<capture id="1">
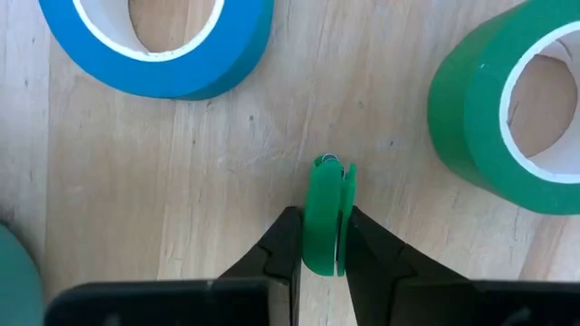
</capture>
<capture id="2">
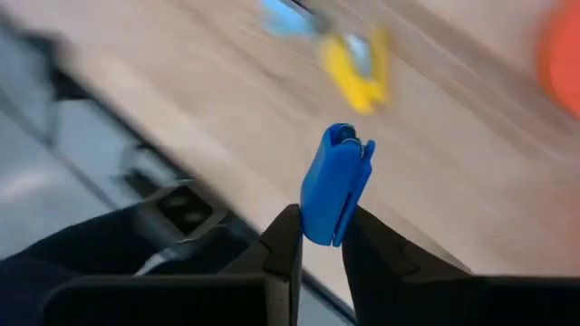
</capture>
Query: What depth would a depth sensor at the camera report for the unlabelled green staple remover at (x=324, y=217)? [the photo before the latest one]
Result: Approximately 9.0 cm.
